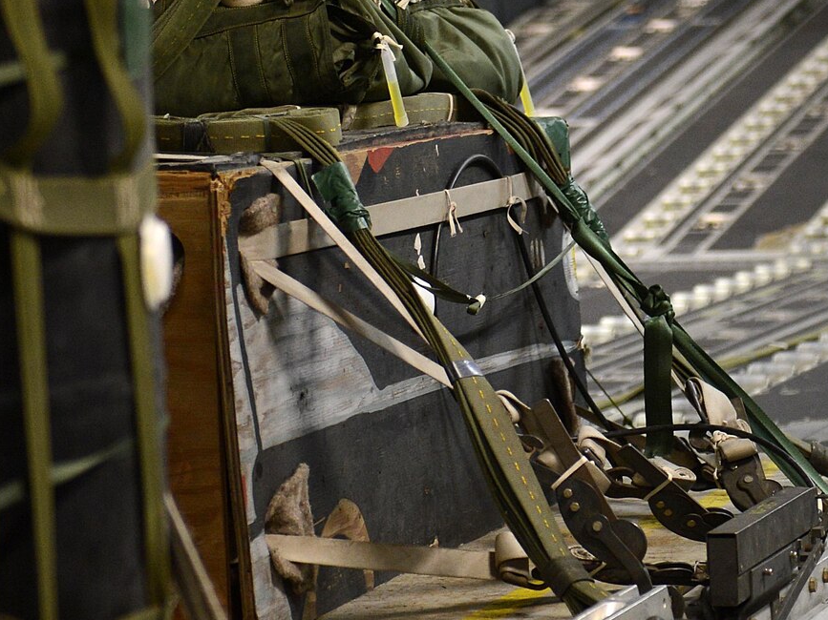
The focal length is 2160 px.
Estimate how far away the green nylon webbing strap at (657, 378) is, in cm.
400.4
